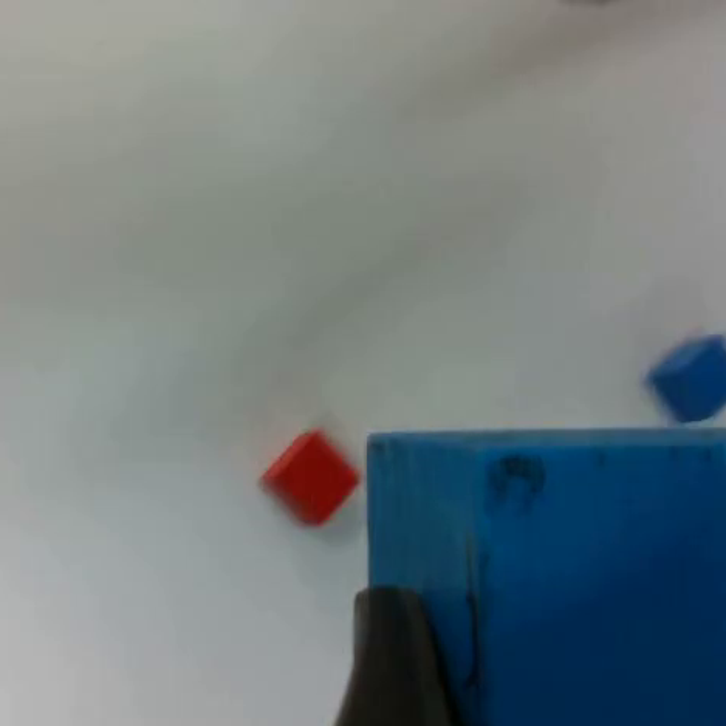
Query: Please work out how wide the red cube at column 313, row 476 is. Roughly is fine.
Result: 3 centimetres
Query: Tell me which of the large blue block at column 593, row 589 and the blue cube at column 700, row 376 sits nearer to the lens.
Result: The large blue block
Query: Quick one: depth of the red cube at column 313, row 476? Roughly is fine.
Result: 39 centimetres
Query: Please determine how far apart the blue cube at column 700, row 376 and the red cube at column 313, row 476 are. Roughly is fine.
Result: 19 centimetres
